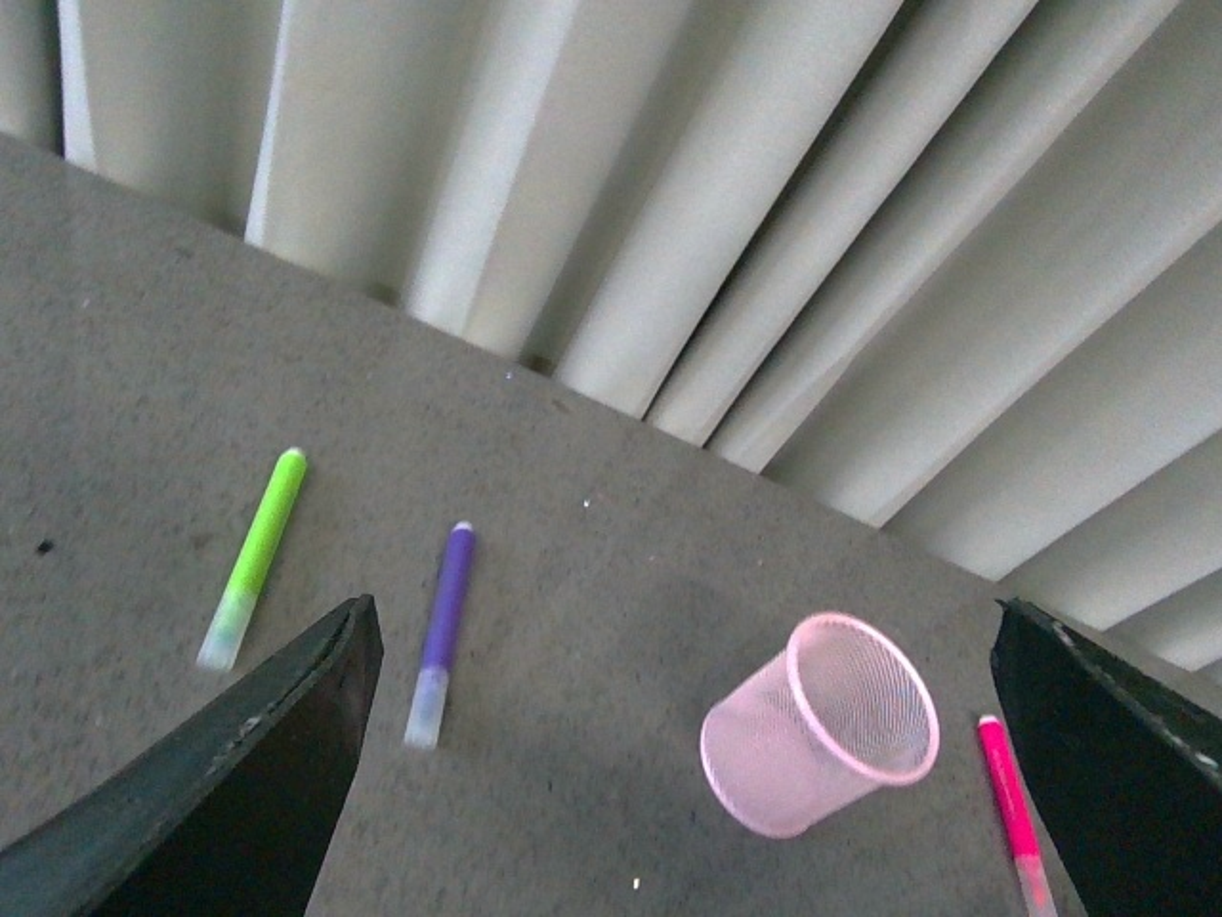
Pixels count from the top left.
Question: Give your best guess for how wide the pink cup located at 808,726 is. [centimetres]
Answer: 7.7

Question: How long would the pink cup located at 808,726 be if I held it up to a ruler (centimetres)?
Answer: 12.5

